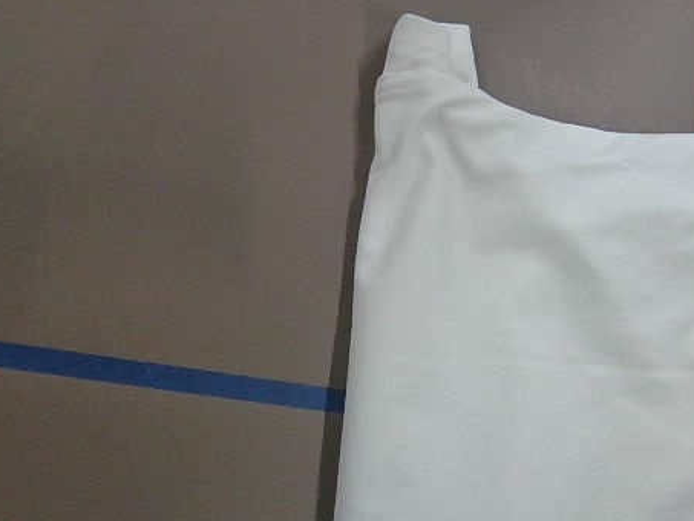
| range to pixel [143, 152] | 31.0 centimetres. |
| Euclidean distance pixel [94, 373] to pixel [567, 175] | 23.1 centimetres. |
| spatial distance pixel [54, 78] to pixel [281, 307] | 13.9 centimetres. |
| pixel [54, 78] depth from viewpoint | 30.9 centimetres. |
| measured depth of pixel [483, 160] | 33.5 centimetres. |
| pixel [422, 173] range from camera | 32.9 centimetres. |
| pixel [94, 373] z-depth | 29.3 centimetres. |
